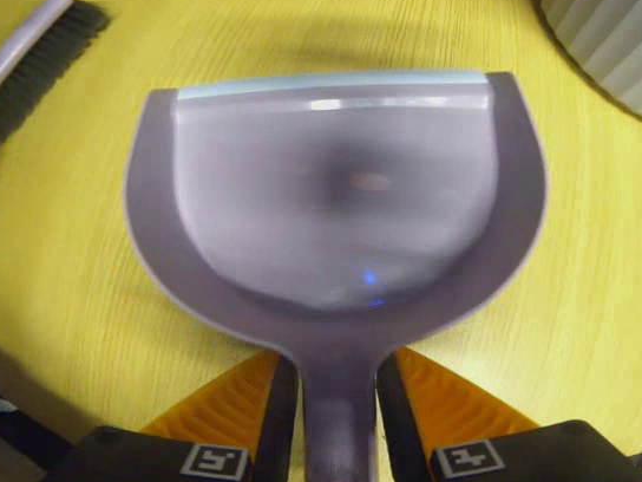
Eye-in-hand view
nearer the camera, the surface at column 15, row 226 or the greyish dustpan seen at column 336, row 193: The greyish dustpan seen at column 336, row 193
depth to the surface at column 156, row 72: 20.9 centimetres
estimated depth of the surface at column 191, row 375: 18.2 centimetres
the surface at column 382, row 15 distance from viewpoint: 20.3 centimetres
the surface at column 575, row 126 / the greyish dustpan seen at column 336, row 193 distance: 15.7 centimetres
